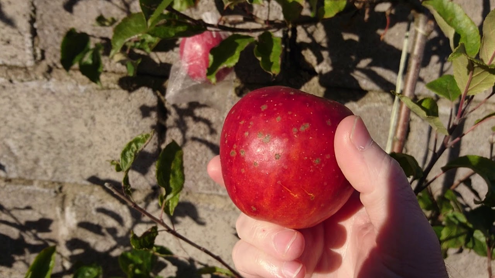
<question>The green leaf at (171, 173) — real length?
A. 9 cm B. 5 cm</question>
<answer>B</answer>
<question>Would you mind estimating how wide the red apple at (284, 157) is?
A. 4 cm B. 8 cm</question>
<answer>B</answer>
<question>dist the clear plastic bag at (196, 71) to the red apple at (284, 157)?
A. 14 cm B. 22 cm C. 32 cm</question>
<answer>A</answer>
